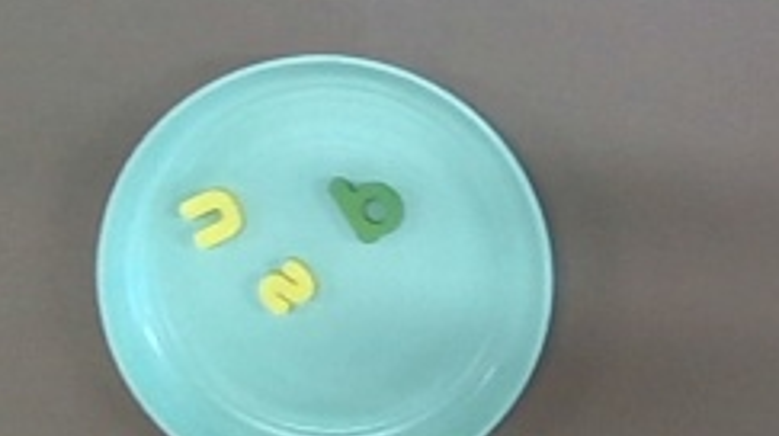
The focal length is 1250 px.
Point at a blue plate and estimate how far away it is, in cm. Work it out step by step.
Pixel: (322, 245)
Edge pixels: (97, 277), (552, 277)
Apparent size = 552 - 97 = 455 px
Actual size: about 19.9 cm
Distance = focal length * actual size / apparent size = 1250 * 19.9 / 455 = 54.7 cm
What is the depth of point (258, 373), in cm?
56.8
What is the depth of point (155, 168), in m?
0.542
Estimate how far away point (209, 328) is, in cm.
56.5
